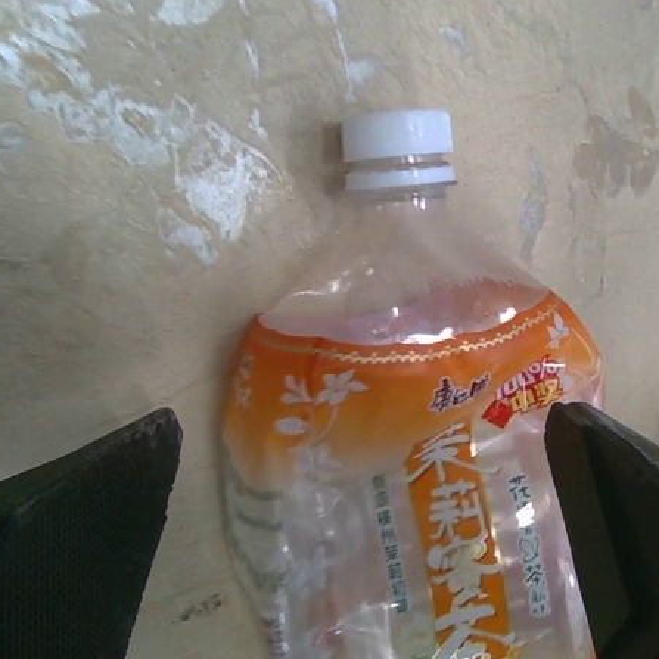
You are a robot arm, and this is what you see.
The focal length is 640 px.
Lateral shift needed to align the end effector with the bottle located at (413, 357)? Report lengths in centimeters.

right: 1

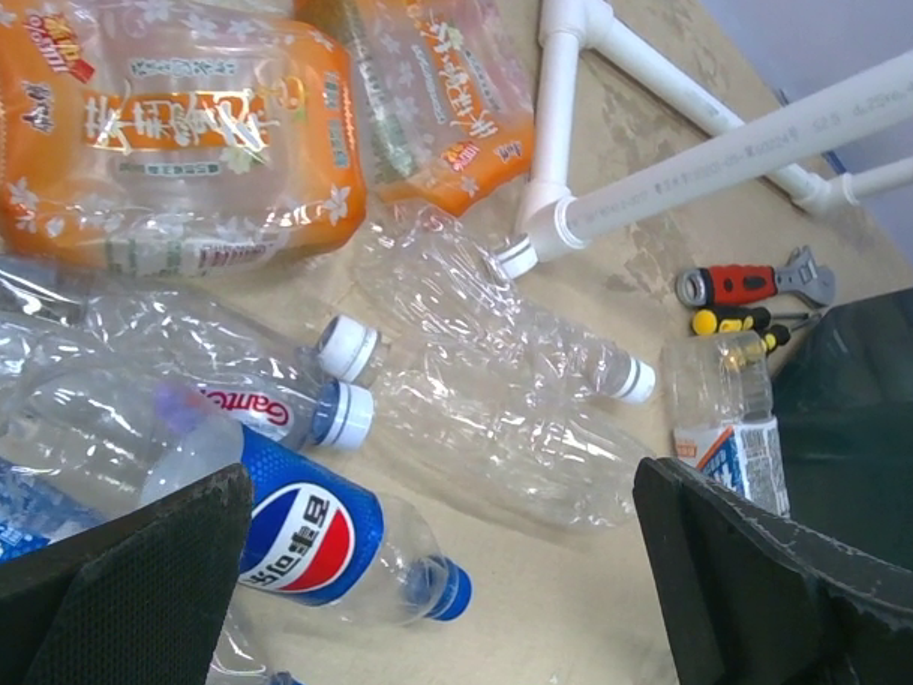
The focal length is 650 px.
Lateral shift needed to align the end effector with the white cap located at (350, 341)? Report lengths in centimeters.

left: 6

